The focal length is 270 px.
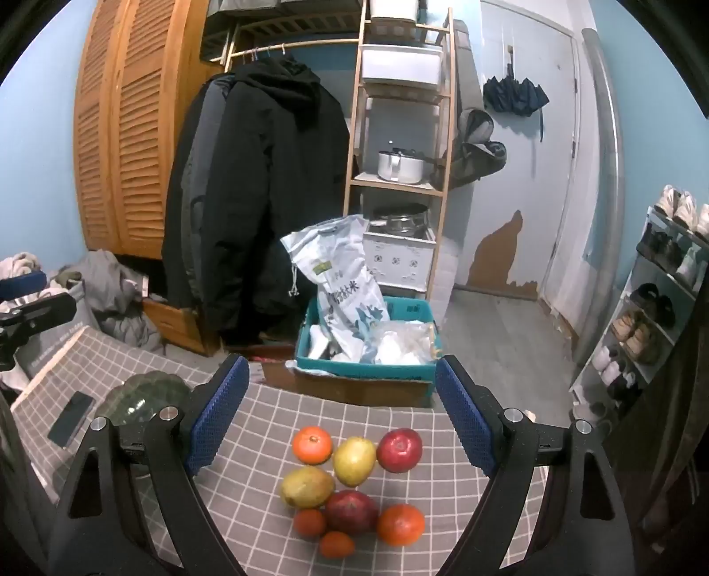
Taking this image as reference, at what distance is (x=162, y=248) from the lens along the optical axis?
2.318 ft

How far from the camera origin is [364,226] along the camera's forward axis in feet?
2.284

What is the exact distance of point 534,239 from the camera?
141.5 cm

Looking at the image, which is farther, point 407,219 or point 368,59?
point 407,219

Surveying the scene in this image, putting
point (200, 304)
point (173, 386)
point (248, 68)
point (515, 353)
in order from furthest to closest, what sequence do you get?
point (515, 353) → point (200, 304) → point (248, 68) → point (173, 386)

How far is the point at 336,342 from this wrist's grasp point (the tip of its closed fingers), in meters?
0.573

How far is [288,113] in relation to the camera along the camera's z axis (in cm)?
63.0

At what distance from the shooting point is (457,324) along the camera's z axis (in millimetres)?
1343

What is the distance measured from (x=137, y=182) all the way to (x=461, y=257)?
170.4 cm

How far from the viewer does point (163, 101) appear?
1.790ft

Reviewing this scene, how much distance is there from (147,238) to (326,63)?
37.89 inches

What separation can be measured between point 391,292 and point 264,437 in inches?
23.27

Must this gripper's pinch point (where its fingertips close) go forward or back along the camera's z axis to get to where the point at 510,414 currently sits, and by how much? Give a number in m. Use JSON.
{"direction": "back", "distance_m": 0.059}

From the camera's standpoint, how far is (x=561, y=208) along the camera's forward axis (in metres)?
1.271

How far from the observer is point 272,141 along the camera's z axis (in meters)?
0.603

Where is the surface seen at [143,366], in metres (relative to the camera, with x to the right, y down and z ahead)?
(-0.450, 0.179, 0.478)

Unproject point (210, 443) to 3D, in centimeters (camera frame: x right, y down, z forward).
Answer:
(-4.3, 5.1, 7.1)

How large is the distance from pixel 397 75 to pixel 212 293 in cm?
75.9

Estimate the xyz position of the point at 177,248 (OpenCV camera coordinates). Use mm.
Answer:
(-475, -110, 681)

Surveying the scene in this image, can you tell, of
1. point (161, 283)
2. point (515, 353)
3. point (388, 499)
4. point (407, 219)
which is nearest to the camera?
point (388, 499)

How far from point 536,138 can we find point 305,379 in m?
1.708

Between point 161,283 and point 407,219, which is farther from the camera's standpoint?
point 161,283

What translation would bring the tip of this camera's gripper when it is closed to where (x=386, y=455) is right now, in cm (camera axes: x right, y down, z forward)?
(6.4, 21.6, 22.0)

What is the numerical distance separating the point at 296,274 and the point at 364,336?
221mm

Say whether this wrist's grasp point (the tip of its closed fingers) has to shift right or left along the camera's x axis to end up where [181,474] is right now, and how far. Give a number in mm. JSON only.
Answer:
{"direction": "left", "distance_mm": 42}

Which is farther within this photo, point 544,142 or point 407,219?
point 544,142

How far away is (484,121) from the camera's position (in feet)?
2.163
